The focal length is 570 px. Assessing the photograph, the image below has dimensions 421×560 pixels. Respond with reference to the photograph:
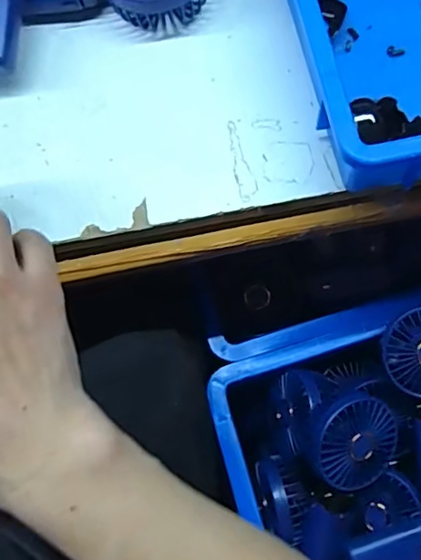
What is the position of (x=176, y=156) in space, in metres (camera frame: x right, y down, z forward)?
(-0.023, -0.096, 0.440)

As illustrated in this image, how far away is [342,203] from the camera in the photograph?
0.44m

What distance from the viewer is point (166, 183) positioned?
43.1 cm

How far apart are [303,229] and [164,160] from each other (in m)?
0.12

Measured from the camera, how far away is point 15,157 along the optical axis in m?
0.45

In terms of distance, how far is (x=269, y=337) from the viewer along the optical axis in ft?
1.91

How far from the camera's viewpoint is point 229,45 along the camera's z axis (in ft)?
1.54

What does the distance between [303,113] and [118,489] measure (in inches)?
12.24

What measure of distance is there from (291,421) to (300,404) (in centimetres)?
1.9

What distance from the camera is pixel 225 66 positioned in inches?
18.20

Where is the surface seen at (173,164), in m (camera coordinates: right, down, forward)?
(-0.025, -0.089, 0.437)

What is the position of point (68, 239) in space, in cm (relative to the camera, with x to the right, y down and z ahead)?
(-9.9, -3.0, 42.6)

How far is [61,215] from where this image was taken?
43.1 cm

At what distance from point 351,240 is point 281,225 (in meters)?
0.19

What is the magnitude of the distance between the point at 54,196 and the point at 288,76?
0.21m

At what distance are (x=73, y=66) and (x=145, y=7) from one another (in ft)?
0.25

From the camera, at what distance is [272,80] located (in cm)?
45.3

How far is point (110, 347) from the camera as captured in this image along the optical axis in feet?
1.77
